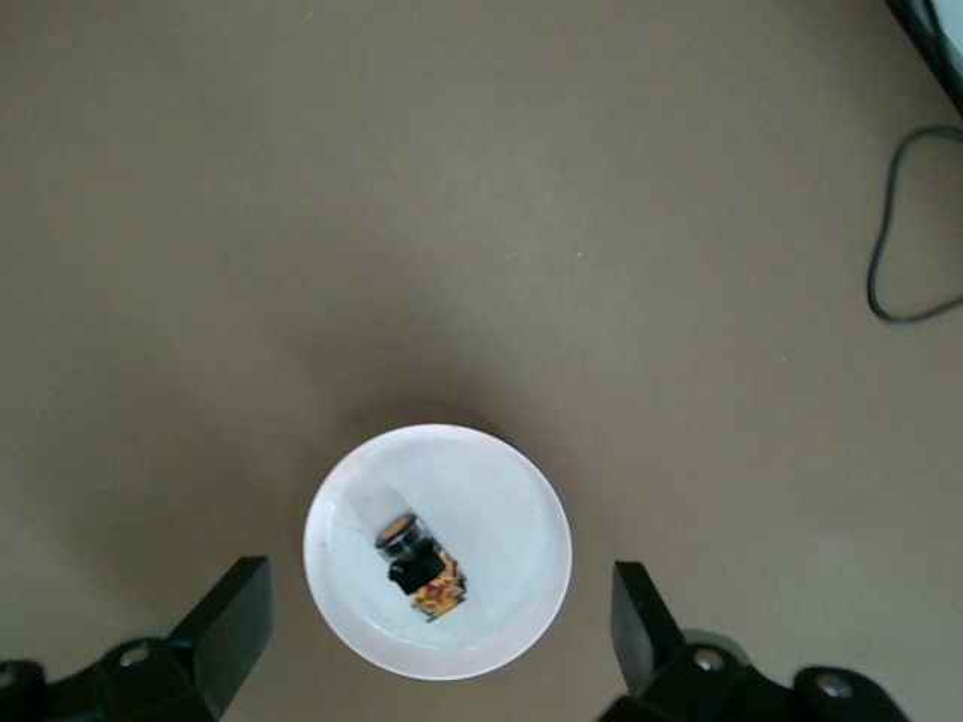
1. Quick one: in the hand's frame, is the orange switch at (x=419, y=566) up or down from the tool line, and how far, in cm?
Down 10.3 cm
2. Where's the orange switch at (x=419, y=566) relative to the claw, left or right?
Left
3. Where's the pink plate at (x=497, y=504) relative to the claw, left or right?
Right
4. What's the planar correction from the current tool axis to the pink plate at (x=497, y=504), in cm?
Right 2.2 cm and down 6.9 cm
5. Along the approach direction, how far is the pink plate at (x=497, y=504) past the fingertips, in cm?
24.3 cm
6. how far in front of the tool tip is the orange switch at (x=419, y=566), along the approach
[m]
0.217 m
